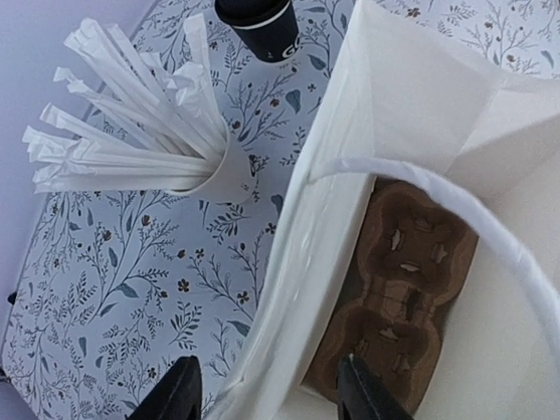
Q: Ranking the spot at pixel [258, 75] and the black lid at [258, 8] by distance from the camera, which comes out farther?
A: spot at pixel [258, 75]
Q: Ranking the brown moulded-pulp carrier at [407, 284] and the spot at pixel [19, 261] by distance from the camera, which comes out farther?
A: spot at pixel [19, 261]
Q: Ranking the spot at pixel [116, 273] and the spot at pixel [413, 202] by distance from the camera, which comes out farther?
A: spot at pixel [116, 273]
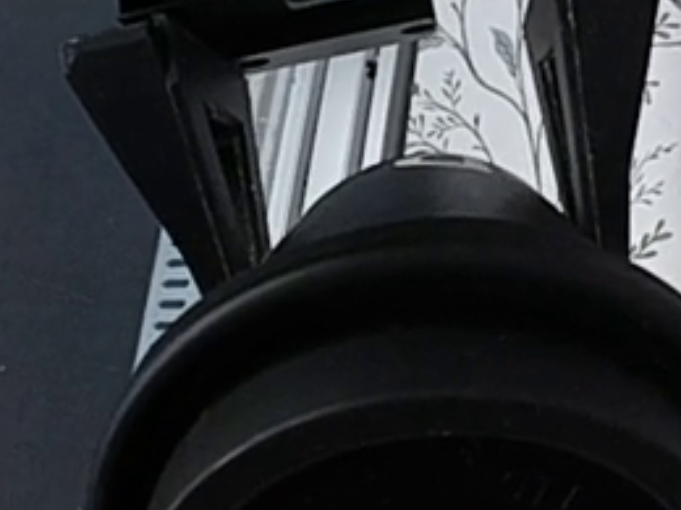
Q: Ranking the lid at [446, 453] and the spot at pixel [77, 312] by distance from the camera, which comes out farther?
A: spot at pixel [77, 312]
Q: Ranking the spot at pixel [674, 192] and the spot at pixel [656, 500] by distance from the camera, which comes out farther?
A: spot at pixel [674, 192]
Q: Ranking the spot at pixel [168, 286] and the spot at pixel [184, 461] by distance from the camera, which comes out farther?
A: spot at pixel [168, 286]
